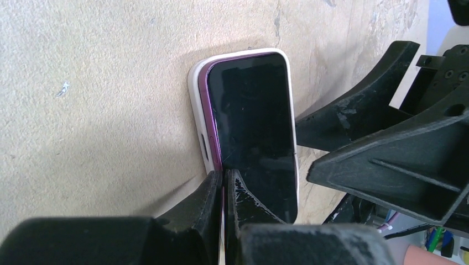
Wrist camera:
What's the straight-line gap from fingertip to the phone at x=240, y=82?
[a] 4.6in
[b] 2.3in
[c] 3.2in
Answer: [b] 2.3in
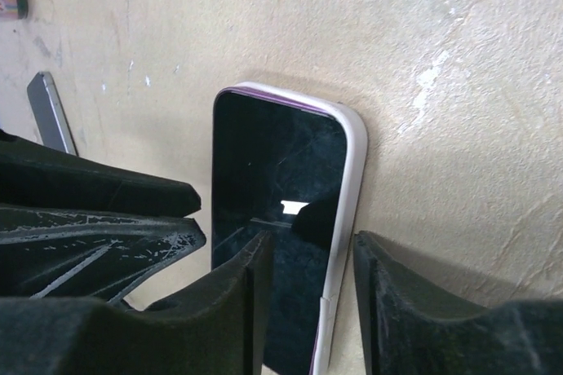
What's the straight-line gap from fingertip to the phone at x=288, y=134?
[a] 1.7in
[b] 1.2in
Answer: [a] 1.7in
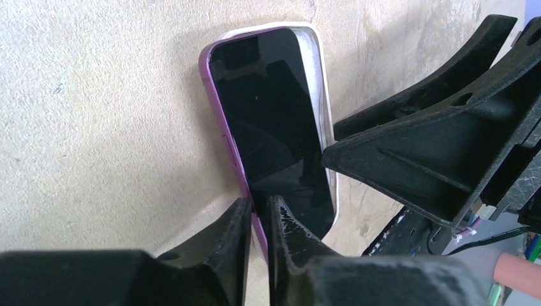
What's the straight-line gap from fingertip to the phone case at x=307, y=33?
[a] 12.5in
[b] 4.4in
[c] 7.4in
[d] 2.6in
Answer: [b] 4.4in
